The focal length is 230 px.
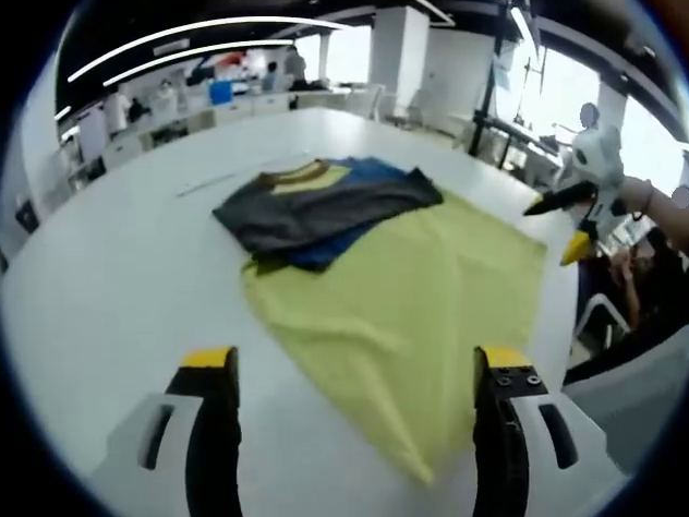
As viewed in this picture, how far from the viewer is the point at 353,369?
15.7 centimetres

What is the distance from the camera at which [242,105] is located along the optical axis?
66.51 inches

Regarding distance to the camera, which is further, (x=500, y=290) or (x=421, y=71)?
(x=421, y=71)

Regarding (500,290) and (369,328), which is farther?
(500,290)

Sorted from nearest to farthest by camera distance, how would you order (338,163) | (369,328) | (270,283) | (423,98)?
(369,328), (270,283), (338,163), (423,98)

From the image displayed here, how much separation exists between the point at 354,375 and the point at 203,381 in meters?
0.110

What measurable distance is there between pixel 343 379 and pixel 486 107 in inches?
38.87

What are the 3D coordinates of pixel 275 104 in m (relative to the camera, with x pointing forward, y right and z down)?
(1.912, -0.726, -1.562)

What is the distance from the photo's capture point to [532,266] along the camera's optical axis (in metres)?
0.246

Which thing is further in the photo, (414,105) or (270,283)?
(414,105)

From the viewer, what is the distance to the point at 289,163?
1.373ft

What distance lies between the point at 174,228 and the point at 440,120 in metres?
4.882

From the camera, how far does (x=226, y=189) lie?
339 millimetres

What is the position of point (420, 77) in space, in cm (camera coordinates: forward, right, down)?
(325.0, 140.2, -342.9)

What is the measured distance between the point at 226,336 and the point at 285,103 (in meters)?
2.529

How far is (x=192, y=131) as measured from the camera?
3081 mm

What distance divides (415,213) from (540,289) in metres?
0.206

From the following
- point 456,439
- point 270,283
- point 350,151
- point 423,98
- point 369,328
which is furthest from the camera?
point 423,98

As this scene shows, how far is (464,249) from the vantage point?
0.858 feet

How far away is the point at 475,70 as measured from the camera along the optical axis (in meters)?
2.664

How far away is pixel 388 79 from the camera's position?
3.209 m

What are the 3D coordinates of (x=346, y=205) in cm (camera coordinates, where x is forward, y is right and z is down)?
(30.4, 0.2, -7.0)

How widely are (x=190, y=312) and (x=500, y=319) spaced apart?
29.9cm
